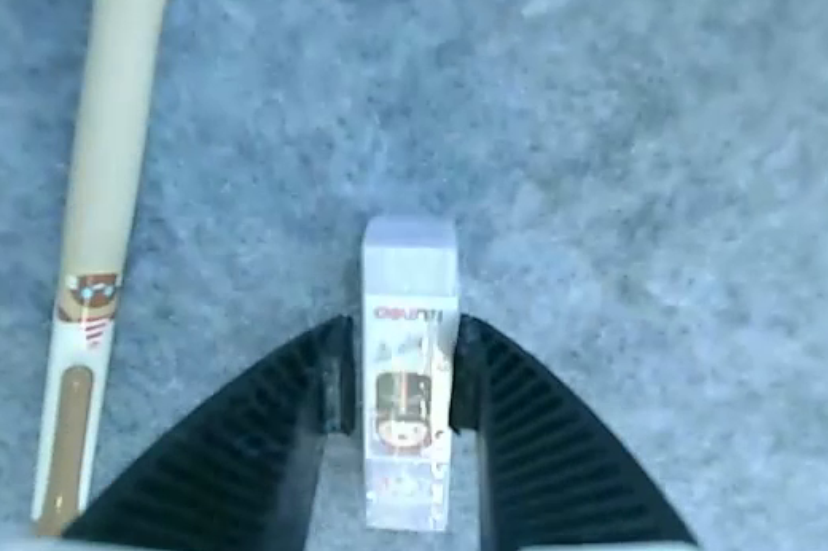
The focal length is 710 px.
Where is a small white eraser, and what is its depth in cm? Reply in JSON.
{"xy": [408, 273], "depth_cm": 11.6}
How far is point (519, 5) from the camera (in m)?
0.12
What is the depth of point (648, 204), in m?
0.13
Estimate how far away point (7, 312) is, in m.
0.14
